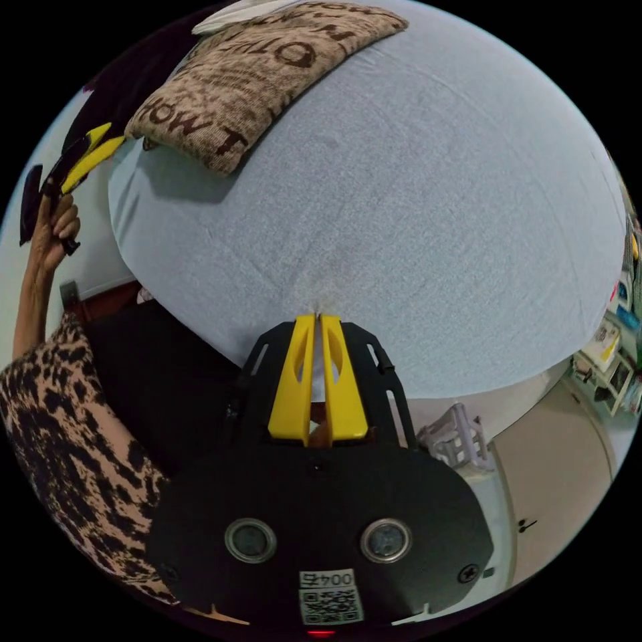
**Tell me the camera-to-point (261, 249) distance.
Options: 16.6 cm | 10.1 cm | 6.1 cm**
16.6 cm

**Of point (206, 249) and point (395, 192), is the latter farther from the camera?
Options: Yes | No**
No

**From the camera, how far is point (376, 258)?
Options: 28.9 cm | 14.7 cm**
14.7 cm

